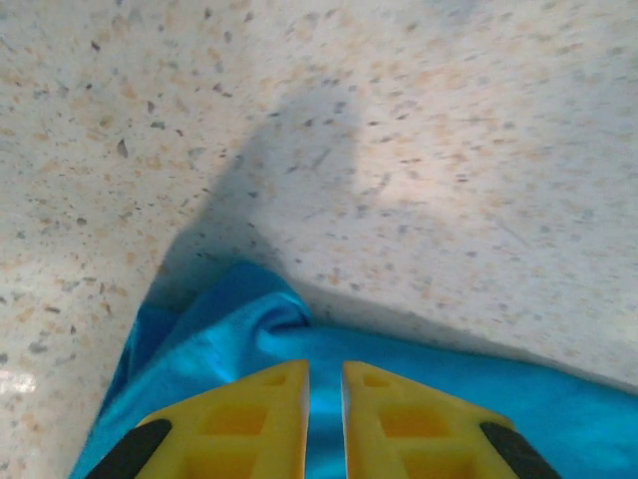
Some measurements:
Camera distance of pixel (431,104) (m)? roughly 0.125 meters
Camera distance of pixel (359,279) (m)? roughly 0.135 meters
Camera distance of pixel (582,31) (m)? roughly 0.140 meters
